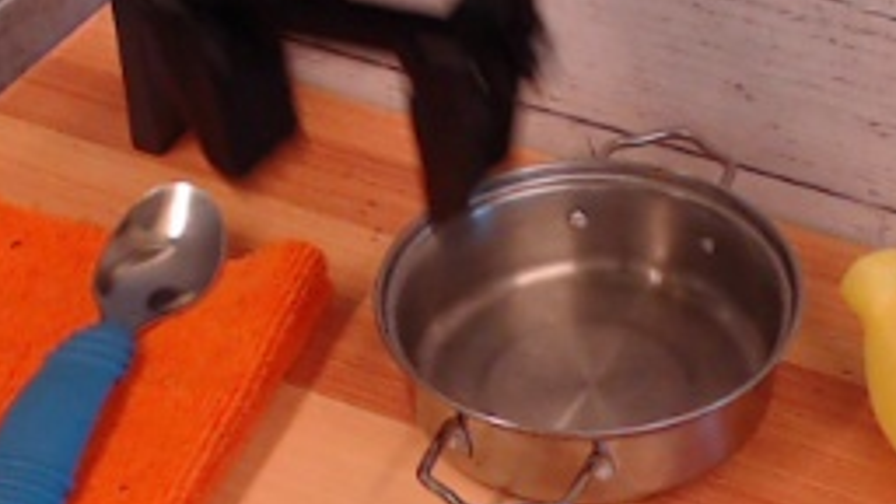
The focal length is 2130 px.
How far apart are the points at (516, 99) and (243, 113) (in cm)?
6.6
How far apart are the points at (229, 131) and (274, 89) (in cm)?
2.0
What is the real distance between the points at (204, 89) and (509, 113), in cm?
6.8
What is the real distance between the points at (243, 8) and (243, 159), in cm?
4.0
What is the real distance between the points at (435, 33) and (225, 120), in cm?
6.8
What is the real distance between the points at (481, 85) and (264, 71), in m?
0.071
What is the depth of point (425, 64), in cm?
43.9
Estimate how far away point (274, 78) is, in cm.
49.5
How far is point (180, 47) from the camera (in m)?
0.467
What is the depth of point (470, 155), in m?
0.455
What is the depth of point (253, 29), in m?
0.481
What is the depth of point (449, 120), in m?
0.447
